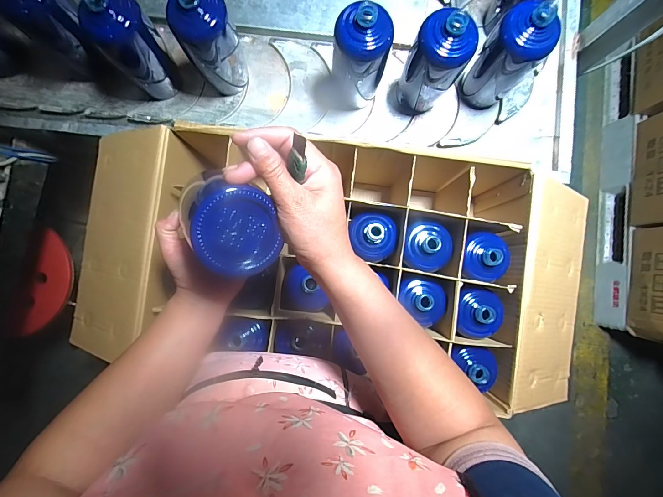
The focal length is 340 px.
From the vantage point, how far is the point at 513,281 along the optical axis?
517mm

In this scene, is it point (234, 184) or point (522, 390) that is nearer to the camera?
point (234, 184)

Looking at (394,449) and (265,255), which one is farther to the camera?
(265,255)

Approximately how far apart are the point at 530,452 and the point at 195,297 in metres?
1.524

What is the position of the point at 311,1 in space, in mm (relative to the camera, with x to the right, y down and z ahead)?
(-36, -436, 600)

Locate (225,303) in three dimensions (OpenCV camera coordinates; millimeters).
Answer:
(-122, 64, 394)

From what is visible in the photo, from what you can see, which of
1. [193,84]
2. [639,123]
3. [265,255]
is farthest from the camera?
[639,123]

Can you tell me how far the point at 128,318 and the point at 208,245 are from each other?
310mm

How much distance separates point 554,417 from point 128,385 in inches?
59.90

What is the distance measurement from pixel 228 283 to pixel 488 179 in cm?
49.0

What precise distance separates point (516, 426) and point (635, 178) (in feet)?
3.220

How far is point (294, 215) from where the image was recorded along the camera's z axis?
263 mm

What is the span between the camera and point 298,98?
610mm

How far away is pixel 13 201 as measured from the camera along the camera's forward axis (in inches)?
24.60

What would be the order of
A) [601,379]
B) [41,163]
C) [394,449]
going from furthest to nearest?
[601,379], [41,163], [394,449]

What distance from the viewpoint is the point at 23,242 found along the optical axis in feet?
2.160

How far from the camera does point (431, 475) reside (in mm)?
221

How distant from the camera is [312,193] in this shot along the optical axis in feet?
0.868

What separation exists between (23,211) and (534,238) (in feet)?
2.931

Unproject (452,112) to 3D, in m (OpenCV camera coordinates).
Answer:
(0.216, -0.243, 0.607)

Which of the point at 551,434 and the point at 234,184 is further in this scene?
the point at 551,434

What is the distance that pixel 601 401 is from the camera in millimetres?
1295

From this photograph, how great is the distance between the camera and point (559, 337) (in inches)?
22.21
